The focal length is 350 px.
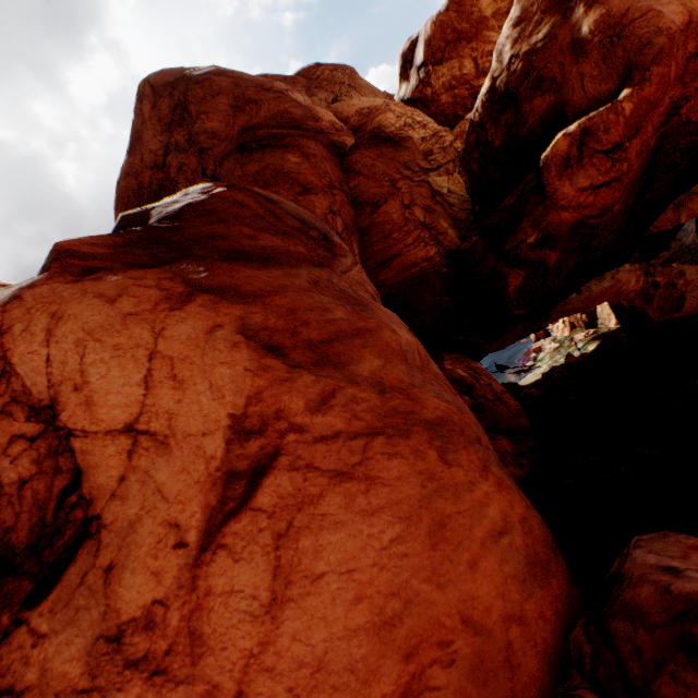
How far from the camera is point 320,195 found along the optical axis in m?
18.7

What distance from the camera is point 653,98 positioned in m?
12.7

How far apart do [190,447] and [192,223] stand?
705cm

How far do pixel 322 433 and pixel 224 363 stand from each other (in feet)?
8.04

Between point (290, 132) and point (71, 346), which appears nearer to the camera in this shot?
point (71, 346)

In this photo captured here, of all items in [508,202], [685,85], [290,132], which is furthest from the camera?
[290,132]

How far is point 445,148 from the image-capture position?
80.6ft

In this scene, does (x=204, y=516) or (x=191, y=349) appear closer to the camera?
(x=204, y=516)

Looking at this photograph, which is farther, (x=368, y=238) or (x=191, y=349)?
(x=368, y=238)

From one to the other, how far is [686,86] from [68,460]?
76.8 ft

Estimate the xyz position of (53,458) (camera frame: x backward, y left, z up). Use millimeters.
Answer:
(-6590, 5570, -2070)

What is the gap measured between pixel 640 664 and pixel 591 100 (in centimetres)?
1751

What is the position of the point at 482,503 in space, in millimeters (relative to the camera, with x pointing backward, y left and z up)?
(-7180, -2748, -3175)

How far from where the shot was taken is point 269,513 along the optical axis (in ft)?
19.9

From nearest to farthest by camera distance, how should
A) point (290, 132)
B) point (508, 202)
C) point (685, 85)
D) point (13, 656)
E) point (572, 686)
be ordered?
point (13, 656) < point (572, 686) < point (685, 85) < point (508, 202) < point (290, 132)

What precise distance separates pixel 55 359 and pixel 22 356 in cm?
72

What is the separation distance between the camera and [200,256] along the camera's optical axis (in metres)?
9.84

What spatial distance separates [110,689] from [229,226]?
33.6 ft

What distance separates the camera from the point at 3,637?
17.5 ft

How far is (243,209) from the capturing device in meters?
11.2

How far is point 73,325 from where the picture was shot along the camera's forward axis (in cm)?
725

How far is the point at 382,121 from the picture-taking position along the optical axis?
73.6 ft

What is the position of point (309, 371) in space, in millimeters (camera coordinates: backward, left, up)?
(-7688, 877, -492)
